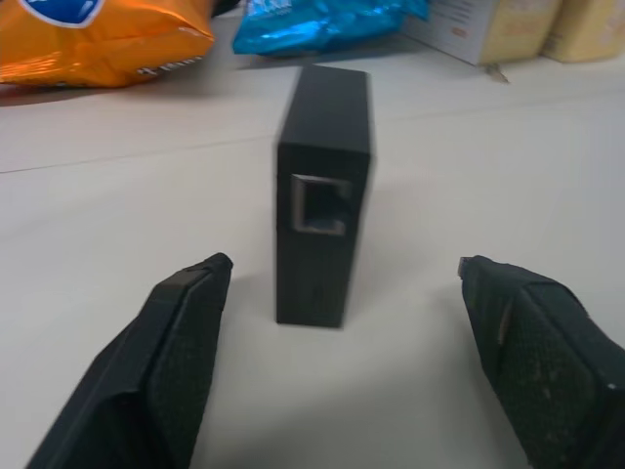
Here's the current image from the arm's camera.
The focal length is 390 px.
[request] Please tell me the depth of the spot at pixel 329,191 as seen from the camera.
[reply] 3.1 inches
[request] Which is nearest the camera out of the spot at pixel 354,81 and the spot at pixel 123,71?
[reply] the spot at pixel 354,81
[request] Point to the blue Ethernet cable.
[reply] This photo doesn't show any blue Ethernet cable.
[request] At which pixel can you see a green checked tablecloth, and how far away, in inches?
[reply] The camera can't see the green checked tablecloth from here.
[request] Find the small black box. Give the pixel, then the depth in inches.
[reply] 322,195, 3.1 inches
